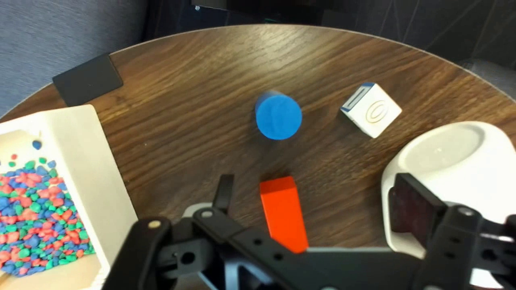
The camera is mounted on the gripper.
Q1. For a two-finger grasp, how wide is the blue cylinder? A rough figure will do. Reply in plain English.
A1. Somewhere near 3 cm.

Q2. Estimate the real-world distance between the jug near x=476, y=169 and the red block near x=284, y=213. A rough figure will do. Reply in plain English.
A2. Estimated: 13 cm.

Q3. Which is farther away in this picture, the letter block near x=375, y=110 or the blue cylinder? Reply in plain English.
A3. Looks like the letter block.

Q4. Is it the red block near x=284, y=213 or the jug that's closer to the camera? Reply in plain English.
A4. I'd say the jug.

